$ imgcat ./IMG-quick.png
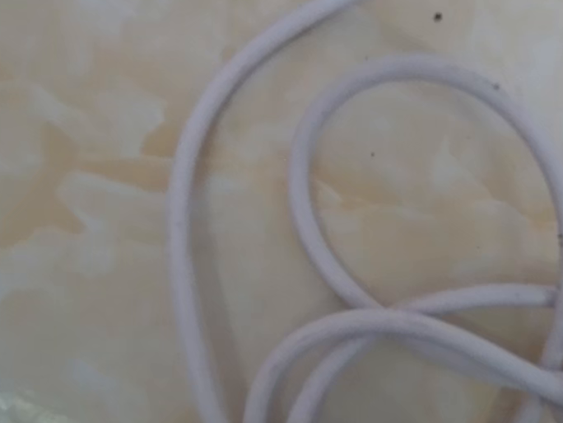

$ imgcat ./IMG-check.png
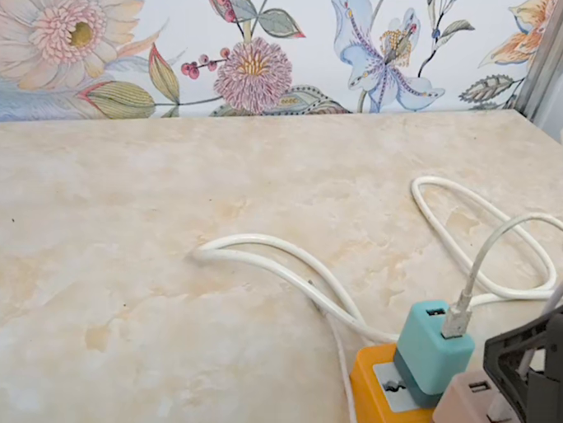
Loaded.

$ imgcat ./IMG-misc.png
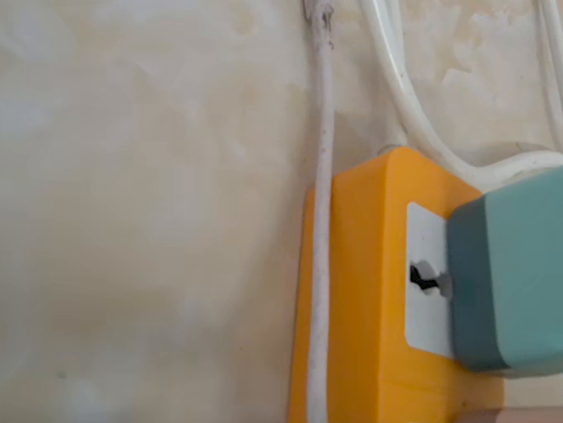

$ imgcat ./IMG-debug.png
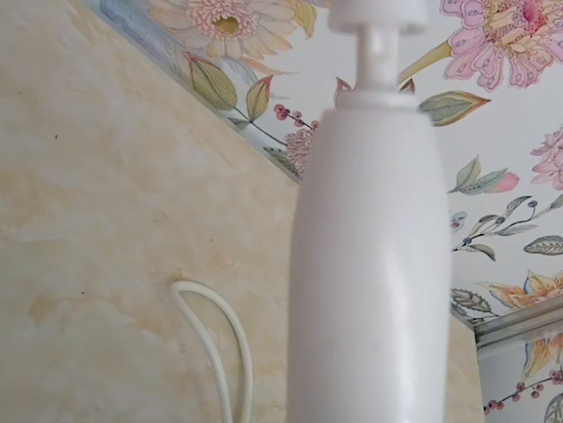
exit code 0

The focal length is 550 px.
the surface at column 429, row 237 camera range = 6.7 centimetres
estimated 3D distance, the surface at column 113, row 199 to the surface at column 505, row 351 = 71.6 centimetres
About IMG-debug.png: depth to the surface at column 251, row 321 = 51.1 centimetres
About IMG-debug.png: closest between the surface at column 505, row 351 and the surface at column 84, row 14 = the surface at column 84, row 14
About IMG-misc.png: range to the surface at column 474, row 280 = 13.0 centimetres
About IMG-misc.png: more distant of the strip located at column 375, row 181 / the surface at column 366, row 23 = the surface at column 366, row 23
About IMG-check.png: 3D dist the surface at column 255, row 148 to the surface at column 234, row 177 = 5.9 centimetres
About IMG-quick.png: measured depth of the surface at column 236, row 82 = 11.1 centimetres
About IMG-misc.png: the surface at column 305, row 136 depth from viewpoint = 16.0 centimetres
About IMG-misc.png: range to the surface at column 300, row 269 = 14.5 centimetres
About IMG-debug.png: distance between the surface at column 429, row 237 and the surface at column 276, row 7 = 50.0 centimetres
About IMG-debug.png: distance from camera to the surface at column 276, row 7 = 53.4 centimetres
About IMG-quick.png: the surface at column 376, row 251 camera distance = 10.7 centimetres
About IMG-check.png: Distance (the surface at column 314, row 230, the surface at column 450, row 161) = 23.9 centimetres
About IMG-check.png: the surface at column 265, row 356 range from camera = 36.7 centimetres
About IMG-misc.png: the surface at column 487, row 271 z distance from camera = 12.8 centimetres
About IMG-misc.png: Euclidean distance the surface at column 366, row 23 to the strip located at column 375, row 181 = 7.5 centimetres
